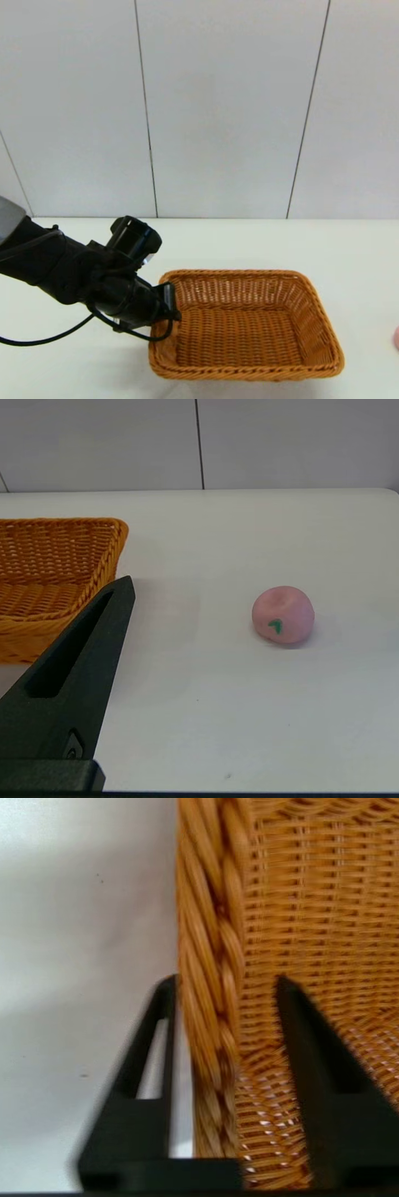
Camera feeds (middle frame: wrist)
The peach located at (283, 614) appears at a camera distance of 14 in.
